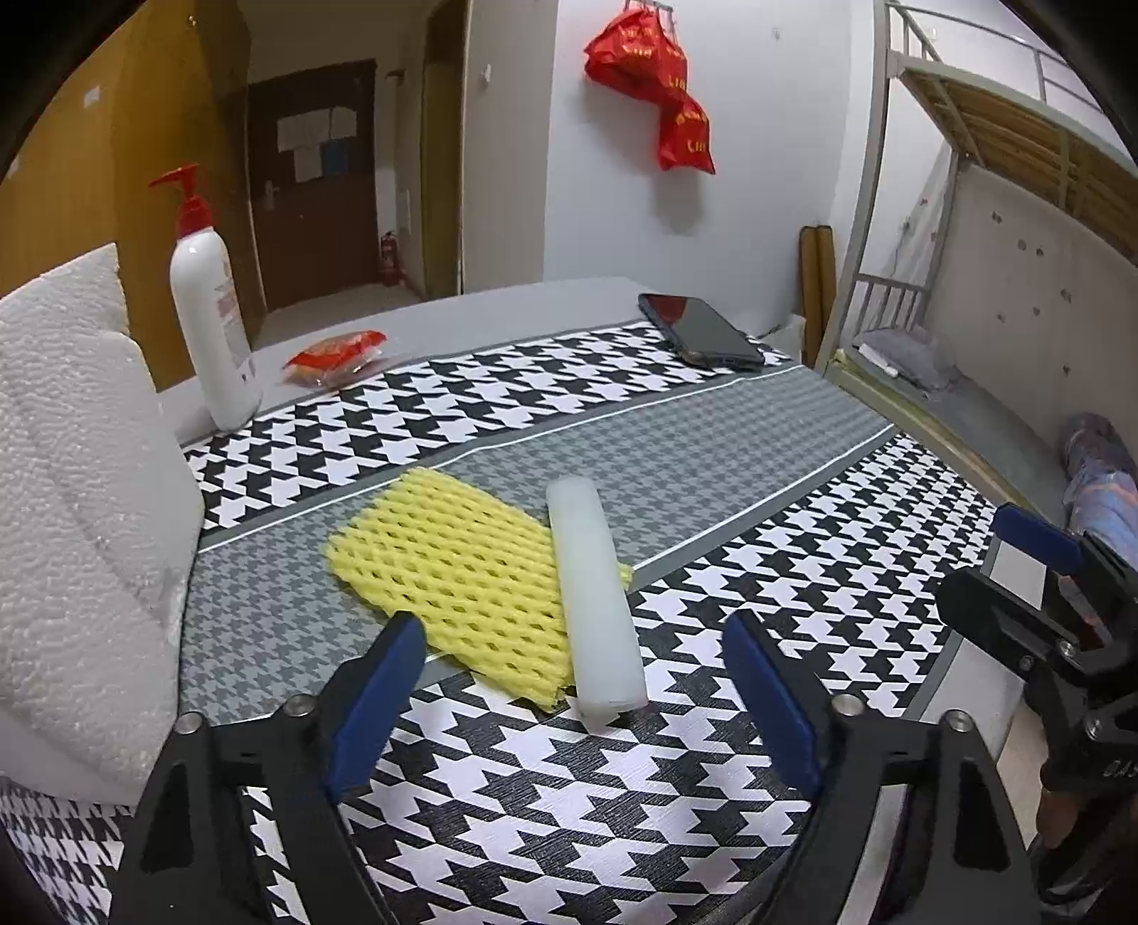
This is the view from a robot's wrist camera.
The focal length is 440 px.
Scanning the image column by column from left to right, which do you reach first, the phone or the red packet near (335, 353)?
the red packet
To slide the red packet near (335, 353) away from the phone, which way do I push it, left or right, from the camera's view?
left
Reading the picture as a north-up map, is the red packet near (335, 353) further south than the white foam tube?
no
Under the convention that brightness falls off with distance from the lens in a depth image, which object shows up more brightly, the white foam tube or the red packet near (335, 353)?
the white foam tube
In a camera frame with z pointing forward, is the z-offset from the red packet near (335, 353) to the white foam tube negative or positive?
negative
